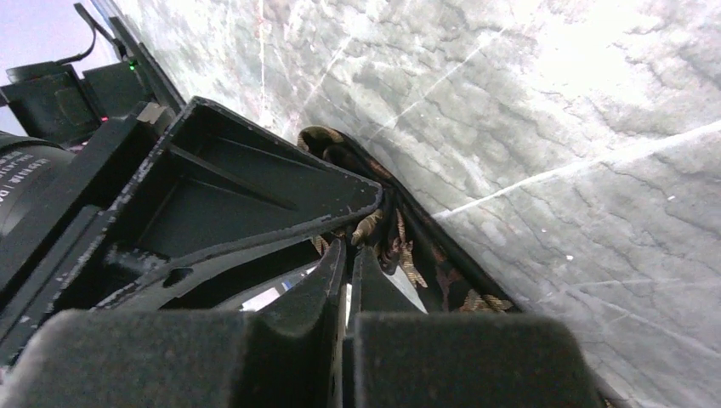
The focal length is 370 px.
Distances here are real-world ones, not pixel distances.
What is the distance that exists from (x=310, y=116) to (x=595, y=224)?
0.455ft

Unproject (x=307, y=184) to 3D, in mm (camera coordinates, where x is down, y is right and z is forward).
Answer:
(-7, -24, 146)

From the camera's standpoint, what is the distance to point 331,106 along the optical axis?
0.562 feet

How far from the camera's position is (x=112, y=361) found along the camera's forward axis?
31 mm

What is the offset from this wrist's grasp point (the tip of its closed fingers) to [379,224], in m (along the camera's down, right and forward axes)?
(-0.009, 0.011, 0.003)

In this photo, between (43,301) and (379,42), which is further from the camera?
(379,42)

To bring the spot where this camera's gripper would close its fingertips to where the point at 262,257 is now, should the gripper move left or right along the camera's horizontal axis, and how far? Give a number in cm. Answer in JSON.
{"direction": "left", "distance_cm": 4.1}

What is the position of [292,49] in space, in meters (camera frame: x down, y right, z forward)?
(-0.073, -0.035, 0.175)

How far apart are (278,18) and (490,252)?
14.1 centimetres

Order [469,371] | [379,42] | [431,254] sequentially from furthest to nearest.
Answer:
1. [431,254]
2. [379,42]
3. [469,371]

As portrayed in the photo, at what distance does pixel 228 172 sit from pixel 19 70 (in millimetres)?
409

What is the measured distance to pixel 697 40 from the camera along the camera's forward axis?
66 millimetres

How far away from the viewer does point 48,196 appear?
11.5cm

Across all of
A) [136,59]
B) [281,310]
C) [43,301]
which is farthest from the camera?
[136,59]

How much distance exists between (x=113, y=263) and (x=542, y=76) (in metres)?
0.133

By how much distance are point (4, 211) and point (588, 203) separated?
0.178m

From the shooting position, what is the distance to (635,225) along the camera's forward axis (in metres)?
0.088

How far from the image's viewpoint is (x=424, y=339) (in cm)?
3.2

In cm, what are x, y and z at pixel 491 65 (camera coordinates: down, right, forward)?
(-3.7, 3.3, 9.9)

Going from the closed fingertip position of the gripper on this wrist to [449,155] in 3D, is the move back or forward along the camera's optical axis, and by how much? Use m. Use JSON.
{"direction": "back", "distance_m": 0.022}

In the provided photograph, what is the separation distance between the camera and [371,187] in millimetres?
151

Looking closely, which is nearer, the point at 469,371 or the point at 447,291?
the point at 469,371

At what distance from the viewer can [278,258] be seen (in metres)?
0.167

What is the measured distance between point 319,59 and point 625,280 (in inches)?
5.45

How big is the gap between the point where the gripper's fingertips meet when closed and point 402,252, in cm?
2.6

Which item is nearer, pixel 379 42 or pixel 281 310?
pixel 281 310

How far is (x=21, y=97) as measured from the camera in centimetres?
36.7
